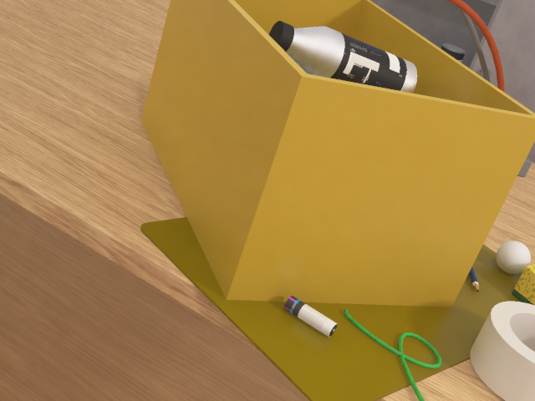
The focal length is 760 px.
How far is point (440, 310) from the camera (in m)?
0.793
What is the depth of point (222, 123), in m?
0.738
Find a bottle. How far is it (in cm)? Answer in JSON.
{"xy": [343, 58], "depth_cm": 78.2}
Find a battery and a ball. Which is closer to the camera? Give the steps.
Battery: pixel (310, 316), depth ~ 69.0 cm
Ball: pixel (513, 257), depth ~ 89.8 cm
Depths: 69.0 < 89.8
Answer: battery
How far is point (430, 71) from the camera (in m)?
0.861
